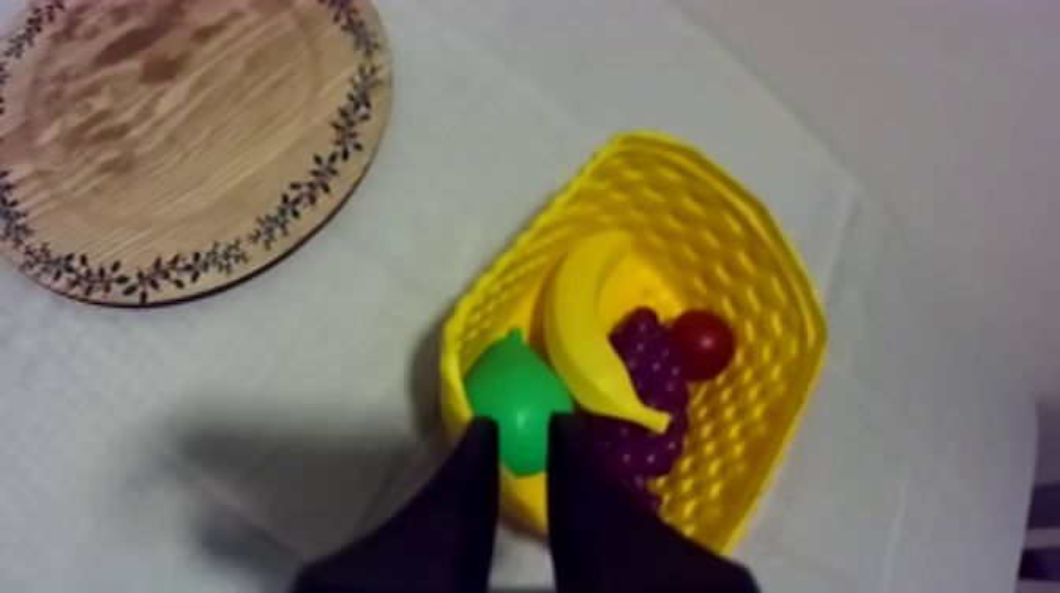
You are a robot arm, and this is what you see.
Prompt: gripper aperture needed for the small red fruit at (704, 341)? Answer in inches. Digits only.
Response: 1.5

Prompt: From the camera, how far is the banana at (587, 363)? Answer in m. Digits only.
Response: 0.317

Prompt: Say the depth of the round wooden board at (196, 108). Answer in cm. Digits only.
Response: 32.6

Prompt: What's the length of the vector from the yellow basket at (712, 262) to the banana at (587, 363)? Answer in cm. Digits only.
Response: 12.4

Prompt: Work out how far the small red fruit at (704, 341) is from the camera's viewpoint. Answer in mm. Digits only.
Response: 374

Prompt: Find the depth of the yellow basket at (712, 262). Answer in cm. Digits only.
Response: 38.7

